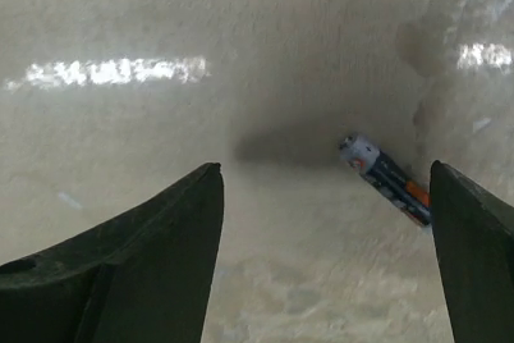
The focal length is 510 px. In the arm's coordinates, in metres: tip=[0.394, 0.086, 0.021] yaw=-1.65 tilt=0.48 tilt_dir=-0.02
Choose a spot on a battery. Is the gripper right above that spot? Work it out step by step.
Battery: pixel (366, 159)
Spot straight below the gripper: (326, 156)
Gap right in the image ≈ 0.012 m
Gap up in the image ≈ 0.000 m
Image right, in the arm's axes = (cos(yaw), sin(yaw)) = (cos(-1.65), sin(-1.65)) = (-0.079, -0.997)
Image up, in the arm's axes = (-sin(yaw), cos(yaw)) = (0.997, -0.079)
Move = gap right · image right + gap up · image up = 0.012 · (-0.079, -0.997) + 0.000 · (0.997, -0.079) = (-0.001, -0.012) m
Goal = tip + move = (0.394, 0.086) + (-0.001, -0.012) = (0.393, 0.074) m
Length of the move = √((-0.001)² + (-0.012)²) = 0.012 m
Lined up (within 0.02 m)? 0.012 < 0.02, so yes
